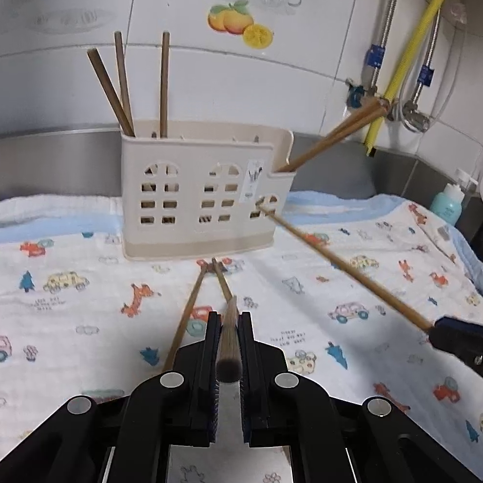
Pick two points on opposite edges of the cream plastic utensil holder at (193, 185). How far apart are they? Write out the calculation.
Physical size ≈ 15.3 cm
Opposite edges: (208, 122), (208, 255)
Size in pixels = 255 - 122 = 133 px
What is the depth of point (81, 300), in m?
0.266
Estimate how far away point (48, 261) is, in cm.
29.4
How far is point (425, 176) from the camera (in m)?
0.576
